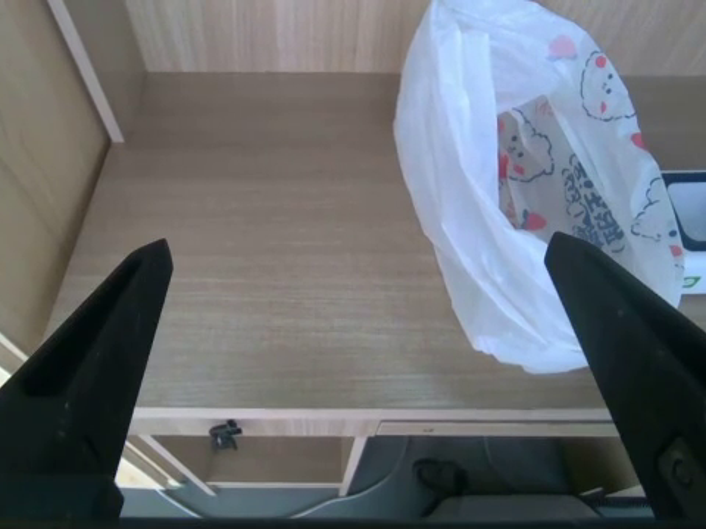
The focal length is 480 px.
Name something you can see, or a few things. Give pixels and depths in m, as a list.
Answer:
- bag (533, 191): 0.571 m

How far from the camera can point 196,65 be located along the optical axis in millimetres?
650

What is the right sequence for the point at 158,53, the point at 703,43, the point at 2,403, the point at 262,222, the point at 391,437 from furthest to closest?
the point at 391,437 → the point at 703,43 → the point at 158,53 → the point at 262,222 → the point at 2,403

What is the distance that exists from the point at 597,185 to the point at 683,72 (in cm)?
38.2

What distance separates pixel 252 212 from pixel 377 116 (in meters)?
0.22

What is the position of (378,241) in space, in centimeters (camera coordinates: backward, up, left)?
(-51.9, 2.3, -2.4)

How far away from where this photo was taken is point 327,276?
489 millimetres

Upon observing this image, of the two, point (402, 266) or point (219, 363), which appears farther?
point (402, 266)

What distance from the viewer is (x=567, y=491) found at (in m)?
1.06

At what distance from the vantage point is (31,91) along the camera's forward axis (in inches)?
16.94

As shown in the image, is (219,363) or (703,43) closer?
(219,363)

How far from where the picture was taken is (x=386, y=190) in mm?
563

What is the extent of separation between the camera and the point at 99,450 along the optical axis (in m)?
0.08

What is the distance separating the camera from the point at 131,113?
1.952ft

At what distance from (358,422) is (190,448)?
1.533 feet

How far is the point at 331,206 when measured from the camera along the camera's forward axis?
0.54 meters

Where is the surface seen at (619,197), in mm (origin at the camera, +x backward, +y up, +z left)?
(-466, 60, -238)

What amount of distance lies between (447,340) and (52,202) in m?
0.41
